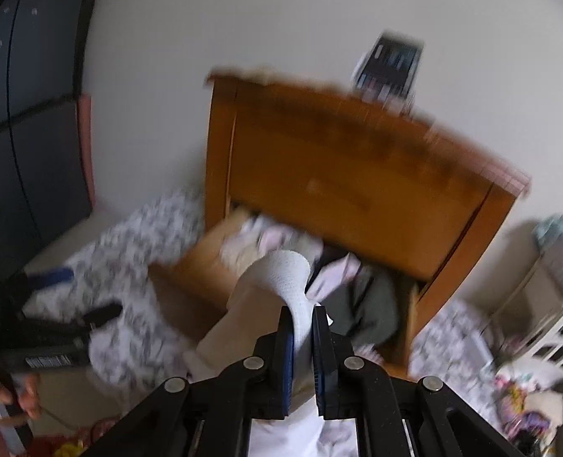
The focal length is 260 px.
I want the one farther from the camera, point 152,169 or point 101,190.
point 101,190
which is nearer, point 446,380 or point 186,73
point 446,380
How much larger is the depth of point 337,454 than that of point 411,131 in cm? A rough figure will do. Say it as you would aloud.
eight centimetres
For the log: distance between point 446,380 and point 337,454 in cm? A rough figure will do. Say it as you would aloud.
thirty-five centimetres
